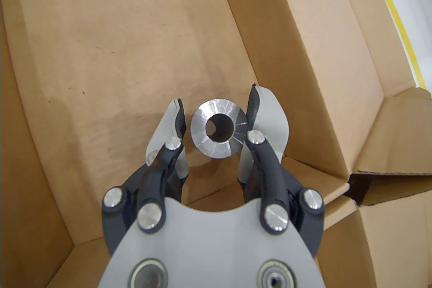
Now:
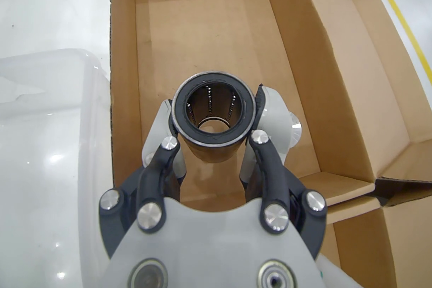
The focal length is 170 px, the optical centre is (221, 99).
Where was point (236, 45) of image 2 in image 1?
[155, 5]
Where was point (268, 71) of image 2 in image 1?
[207, 38]
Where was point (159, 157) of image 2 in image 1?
on the gripper
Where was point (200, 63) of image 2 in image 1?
[103, 42]
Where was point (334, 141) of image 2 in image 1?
[297, 125]
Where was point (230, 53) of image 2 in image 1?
[147, 19]
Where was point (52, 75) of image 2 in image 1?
out of view
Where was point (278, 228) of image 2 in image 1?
on the gripper
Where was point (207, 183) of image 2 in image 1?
hidden
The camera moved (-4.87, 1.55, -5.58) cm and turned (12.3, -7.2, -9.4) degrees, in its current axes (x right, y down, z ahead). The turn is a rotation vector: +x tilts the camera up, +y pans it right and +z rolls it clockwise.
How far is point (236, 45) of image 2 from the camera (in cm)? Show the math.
Match in image 1: (155, 5)
Lens distortion: small
With the camera's turn undone = (155, 5) rotated by (-12.3, 7.2, 9.4) degrees = (195, 44)
Parallax in x = 195 − 236 = -41 px
Pixels from centre = 195 − 221 = -26 px
Depth = (focal length × move right − pixels from centre × move ahead) / parallax = (170 × (-4.87) − (-26) × (-5.58)) / (-41) = (-827.9 − 145.08) / (-41) = -972.98 / (-41) = 23.7 cm
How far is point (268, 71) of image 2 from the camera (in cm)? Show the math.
Match in image 1: (207, 38)
Lens distortion: small
With the camera's turn undone = (207, 38) rotated by (-12.3, 7.2, 9.4) degrees = (235, 77)
Parallax in x = 235 − 268 = -33 px
Pixels from centre = 235 − 221 = 14 px
Depth = (focal length × move right − pixels from centre × move ahead) / parallax = (170 × (-4.87) − 14 × (-5.58)) / (-33) = (-827.9 − (-78.12)) / (-33) = -749.78 / (-33) = 22.7 cm
